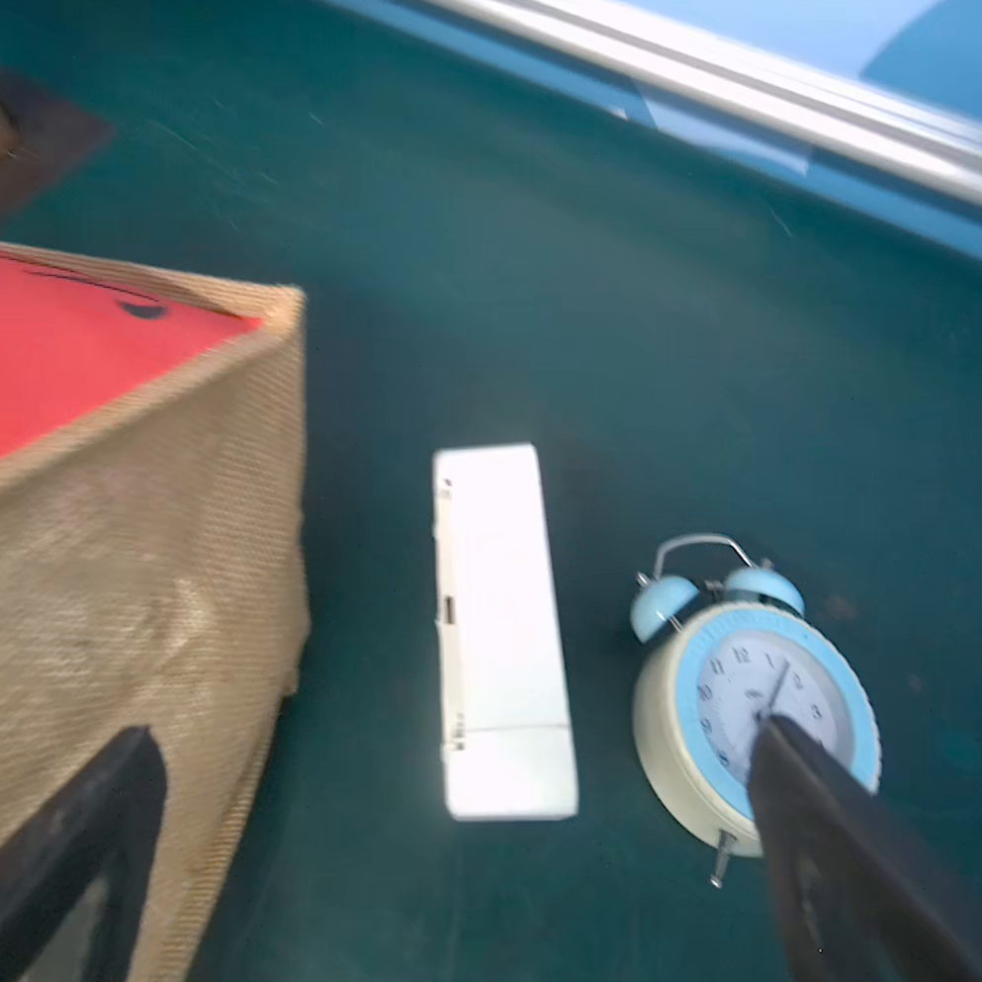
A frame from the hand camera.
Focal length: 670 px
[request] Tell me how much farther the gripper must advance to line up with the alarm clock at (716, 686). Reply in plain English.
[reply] Still 13.9 cm.
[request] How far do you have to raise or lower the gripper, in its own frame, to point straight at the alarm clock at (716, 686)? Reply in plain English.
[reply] It's 13.3 cm down.
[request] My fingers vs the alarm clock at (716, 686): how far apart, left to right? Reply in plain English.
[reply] That's 11.8 cm to the right.
